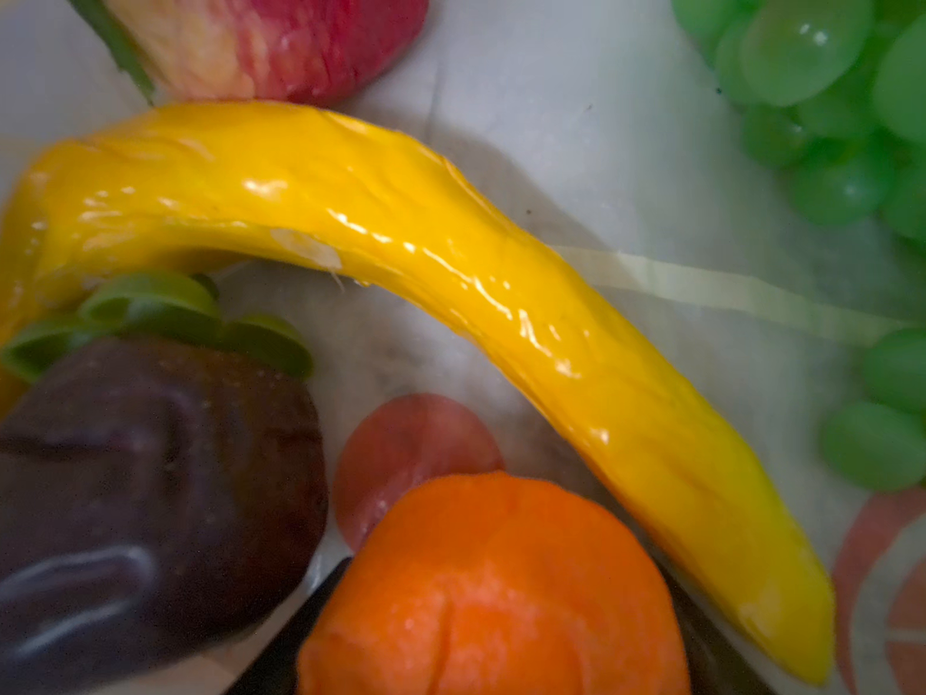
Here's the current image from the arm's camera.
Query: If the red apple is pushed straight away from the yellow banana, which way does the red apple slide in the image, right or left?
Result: left
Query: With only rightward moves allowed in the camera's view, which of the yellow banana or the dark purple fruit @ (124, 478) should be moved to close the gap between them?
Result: the dark purple fruit
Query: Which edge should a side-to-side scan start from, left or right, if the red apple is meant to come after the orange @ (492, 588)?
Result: right
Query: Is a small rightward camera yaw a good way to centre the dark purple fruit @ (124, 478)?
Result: no
